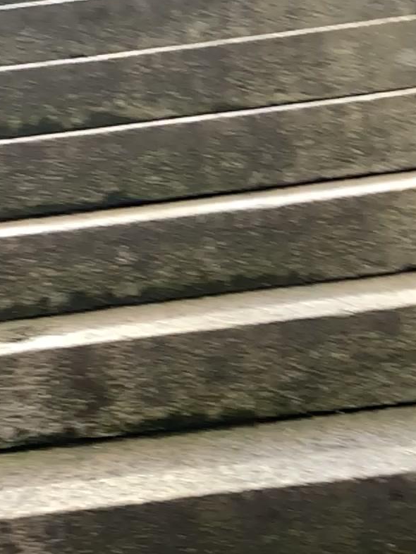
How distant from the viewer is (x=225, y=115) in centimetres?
246

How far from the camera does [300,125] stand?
8.04 feet

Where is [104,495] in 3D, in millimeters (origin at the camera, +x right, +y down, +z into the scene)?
(-141, 300, 1521)

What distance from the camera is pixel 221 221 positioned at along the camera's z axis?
6.95 feet

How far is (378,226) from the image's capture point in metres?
2.14

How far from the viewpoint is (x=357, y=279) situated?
2.09 meters

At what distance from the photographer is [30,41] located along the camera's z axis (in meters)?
2.88

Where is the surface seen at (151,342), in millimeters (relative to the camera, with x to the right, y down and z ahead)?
(-91, 106, 1818)

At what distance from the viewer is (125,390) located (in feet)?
5.91

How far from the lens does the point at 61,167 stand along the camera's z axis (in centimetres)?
237

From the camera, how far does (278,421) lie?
1.79m
